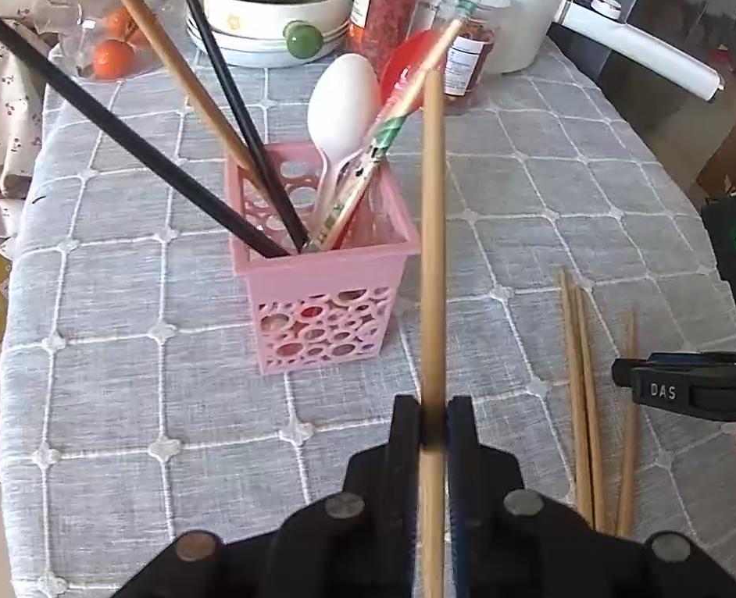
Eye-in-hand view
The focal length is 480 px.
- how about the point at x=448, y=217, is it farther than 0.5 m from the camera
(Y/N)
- N
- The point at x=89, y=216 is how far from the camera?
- ~0.293 m
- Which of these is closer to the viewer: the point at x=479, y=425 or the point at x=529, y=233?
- the point at x=479, y=425
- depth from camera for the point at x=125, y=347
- ~0.251 m
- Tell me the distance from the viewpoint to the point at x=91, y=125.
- ~0.343 m
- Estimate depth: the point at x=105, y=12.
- ~0.340 m
